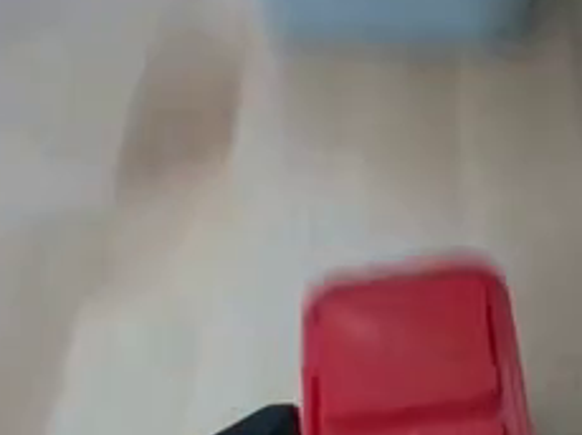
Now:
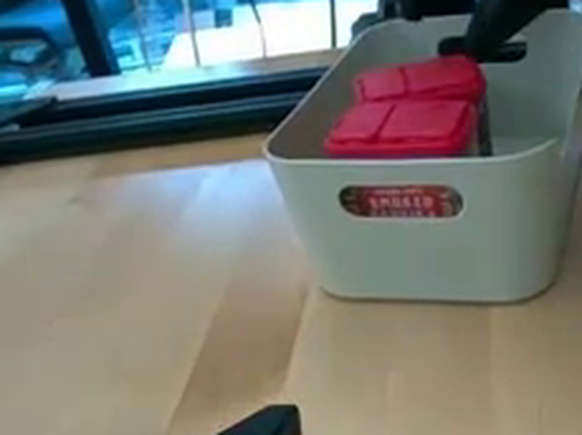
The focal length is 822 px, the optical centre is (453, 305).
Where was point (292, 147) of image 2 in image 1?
out of view
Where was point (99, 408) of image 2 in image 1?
[26, 177]
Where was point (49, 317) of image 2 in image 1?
out of view
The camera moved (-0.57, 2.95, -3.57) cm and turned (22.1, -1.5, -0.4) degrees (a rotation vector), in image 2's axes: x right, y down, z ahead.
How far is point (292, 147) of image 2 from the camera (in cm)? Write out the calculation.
In image 1: out of view, so can't triangulate
Estimated depth ≈ 39.3 cm
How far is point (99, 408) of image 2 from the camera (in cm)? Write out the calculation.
In image 1: (26, 177)
Lens distortion: small
With the camera's turn undone = (26, 177) rotated by (-22.1, 1.5, 0.4) degrees = (47, 495)
Shift in y = 495 − 408 = 87 px
Pixels from centre = 495 − 305 = 190 px
Depth = (focal length × move down − pixels from centre × move ahead) ÷ shift = (822 × 2.95 − 190 × (-3.57)) ÷ 87 = (2424.9 − (-678.3)) ÷ 87 = 3103.2 ÷ 87 = 35.7 cm
